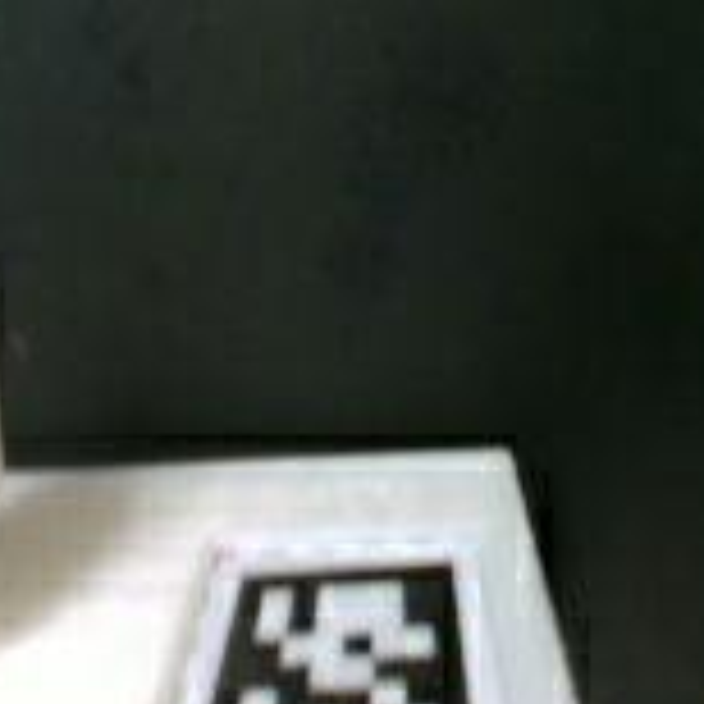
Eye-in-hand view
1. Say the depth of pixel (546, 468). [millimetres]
Looks like 89 mm.
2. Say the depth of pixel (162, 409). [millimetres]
Looks like 90 mm.
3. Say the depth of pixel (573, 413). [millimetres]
Looks like 87 mm.
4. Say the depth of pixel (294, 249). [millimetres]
Looks like 86 mm.
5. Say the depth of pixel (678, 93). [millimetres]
Looks like 81 mm.
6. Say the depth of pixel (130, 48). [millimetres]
Looks like 84 mm.
